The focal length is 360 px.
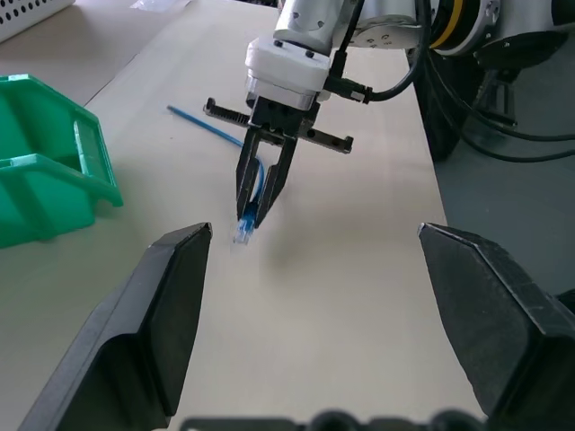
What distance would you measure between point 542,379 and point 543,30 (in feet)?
1.021

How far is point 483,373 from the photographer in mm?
72

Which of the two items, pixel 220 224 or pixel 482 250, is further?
pixel 220 224

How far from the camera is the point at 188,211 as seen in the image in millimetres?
292

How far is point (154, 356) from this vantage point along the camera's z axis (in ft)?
0.208

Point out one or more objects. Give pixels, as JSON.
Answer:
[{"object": "thin light-blue cable", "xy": [249, 209]}]

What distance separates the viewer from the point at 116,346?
60 millimetres

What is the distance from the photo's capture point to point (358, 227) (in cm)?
30.4

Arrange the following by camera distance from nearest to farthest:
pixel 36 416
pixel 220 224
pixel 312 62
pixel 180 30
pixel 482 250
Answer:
1. pixel 36 416
2. pixel 482 250
3. pixel 312 62
4. pixel 220 224
5. pixel 180 30

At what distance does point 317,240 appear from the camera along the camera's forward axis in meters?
0.289

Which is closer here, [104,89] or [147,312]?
[147,312]

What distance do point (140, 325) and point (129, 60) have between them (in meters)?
0.481

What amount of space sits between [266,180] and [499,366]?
0.716ft

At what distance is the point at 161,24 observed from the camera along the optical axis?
21.19 inches

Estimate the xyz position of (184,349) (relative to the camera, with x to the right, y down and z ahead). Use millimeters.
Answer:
(-23, 30, 78)

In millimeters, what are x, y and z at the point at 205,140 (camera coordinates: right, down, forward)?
(-83, -77, 359)

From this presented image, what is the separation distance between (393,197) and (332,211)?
0.066 metres

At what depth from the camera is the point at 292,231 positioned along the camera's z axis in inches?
11.47
